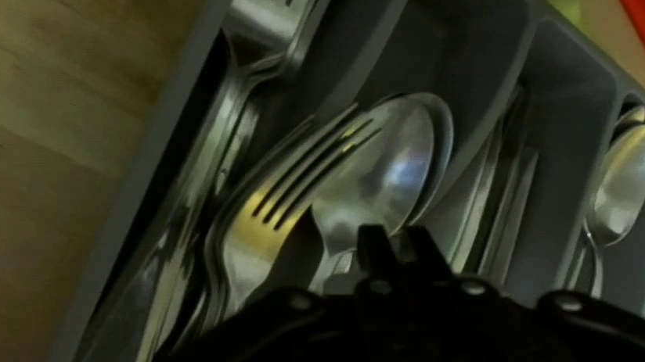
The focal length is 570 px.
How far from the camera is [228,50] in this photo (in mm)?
195

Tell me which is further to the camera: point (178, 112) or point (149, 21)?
point (149, 21)

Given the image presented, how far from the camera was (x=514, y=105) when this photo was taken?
296 millimetres

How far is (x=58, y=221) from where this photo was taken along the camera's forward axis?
0.632ft

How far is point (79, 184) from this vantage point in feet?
0.64

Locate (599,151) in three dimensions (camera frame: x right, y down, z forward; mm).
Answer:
(125, -13, 269)

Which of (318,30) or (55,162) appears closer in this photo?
(55,162)

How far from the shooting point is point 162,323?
0.615 feet

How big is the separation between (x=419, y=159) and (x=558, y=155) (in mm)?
90

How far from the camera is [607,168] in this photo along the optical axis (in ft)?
0.91

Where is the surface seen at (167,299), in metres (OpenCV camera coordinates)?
(-0.052, 0.040, 0.189)

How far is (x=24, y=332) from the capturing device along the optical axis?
0.615ft

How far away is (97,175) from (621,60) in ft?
0.98

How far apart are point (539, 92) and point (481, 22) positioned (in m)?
0.06

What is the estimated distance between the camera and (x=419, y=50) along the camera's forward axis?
0.870 feet

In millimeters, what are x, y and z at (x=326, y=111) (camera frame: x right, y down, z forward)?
(1, -25, 207)

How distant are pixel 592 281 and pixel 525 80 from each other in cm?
10.6

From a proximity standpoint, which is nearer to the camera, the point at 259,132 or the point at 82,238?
the point at 82,238

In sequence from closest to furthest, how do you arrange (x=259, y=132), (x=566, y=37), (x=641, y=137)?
(x=259, y=132), (x=566, y=37), (x=641, y=137)

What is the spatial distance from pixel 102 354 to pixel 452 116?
0.17 meters

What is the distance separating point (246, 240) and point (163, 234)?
0.03 m

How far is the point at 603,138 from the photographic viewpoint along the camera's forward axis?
0.890 feet

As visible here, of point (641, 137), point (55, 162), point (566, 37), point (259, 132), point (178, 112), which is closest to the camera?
point (178, 112)
